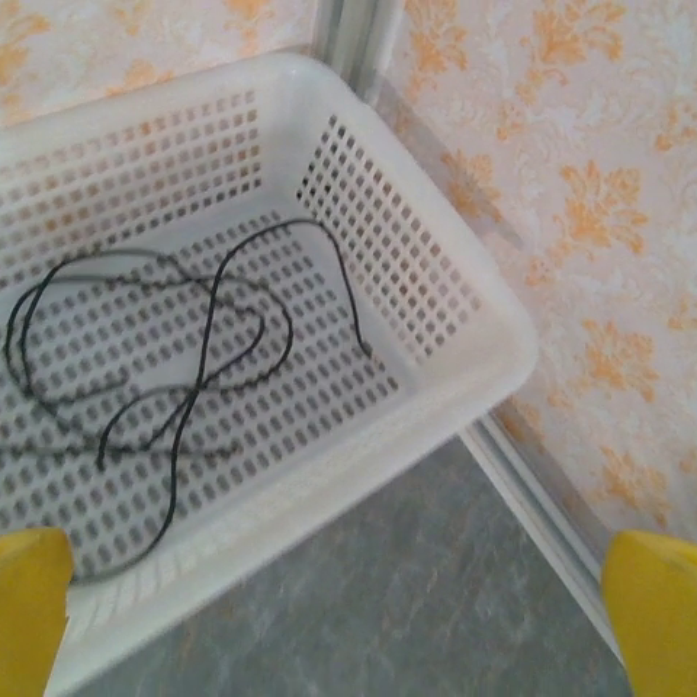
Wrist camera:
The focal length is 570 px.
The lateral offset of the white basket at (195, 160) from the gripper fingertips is 9.8cm to the left.
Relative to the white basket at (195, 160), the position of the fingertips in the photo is lower.
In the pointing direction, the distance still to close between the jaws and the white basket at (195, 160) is 33.4cm.
